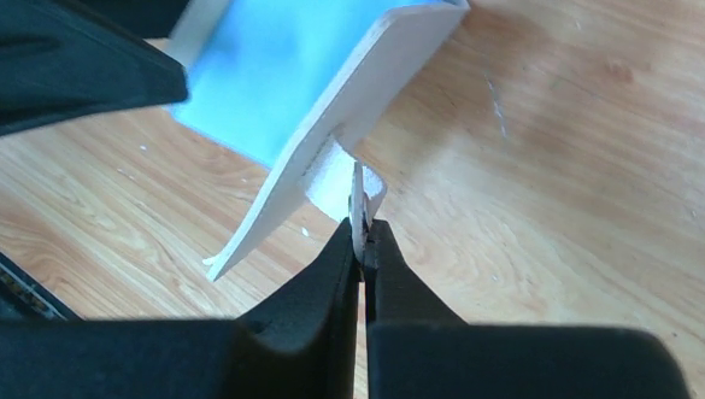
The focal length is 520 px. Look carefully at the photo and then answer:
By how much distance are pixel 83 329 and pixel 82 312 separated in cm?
36.1

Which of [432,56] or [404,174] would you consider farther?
[404,174]

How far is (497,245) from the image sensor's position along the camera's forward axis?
19.8 centimetres

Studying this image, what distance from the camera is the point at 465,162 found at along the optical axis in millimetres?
196

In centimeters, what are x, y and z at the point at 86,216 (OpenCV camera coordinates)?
(-16.1, 1.0, 32.7)

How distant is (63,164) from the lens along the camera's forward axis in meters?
0.33

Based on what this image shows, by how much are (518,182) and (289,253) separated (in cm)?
11.5

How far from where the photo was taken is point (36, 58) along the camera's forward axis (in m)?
0.15

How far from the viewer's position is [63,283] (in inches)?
14.08

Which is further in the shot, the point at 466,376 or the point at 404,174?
the point at 404,174

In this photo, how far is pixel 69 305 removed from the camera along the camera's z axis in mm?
360

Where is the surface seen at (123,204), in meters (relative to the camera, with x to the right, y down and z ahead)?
(-0.130, 0.002, 0.306)

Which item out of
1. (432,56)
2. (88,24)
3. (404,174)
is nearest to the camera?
(88,24)

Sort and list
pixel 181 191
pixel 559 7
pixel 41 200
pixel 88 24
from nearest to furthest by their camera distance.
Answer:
pixel 88 24, pixel 559 7, pixel 181 191, pixel 41 200

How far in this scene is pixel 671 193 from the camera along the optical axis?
6.40 inches

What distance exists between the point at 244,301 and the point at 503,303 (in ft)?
0.45

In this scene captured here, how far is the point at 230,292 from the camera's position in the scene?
278 millimetres

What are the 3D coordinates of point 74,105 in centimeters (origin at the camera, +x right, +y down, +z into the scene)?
(-8.4, -2.9, 16.1)

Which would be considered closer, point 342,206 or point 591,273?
point 342,206

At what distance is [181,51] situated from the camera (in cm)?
17.3

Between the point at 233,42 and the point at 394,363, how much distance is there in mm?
151

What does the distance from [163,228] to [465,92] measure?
0.615ft

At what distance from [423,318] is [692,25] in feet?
0.44
